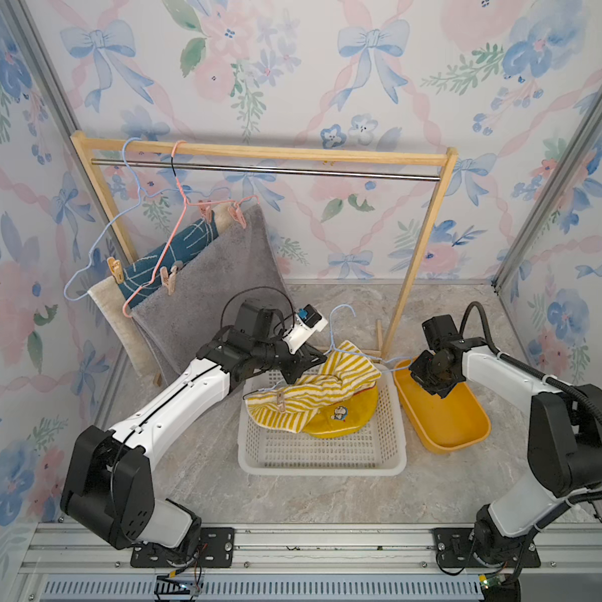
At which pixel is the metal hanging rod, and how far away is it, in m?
(108, 161), 0.632 m
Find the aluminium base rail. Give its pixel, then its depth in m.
(318, 563), 0.748 m
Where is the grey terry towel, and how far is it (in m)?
(240, 265), 0.850 m
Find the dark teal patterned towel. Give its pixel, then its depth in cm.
(140, 275), 73.1 cm
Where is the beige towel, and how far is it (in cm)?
(109, 297), 71.3 cm
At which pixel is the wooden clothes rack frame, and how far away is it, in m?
(83, 143), 0.603 m
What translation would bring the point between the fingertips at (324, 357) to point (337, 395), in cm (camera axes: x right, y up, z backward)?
3.1, -8.3, -2.1
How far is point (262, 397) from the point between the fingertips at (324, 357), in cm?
15.8
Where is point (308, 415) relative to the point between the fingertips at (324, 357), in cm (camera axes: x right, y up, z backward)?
-3.2, -14.0, -7.1
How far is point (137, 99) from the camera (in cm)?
83.9
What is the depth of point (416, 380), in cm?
87.4
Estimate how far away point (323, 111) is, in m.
0.871
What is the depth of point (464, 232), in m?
1.129
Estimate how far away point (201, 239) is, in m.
0.819
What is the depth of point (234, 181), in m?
1.002
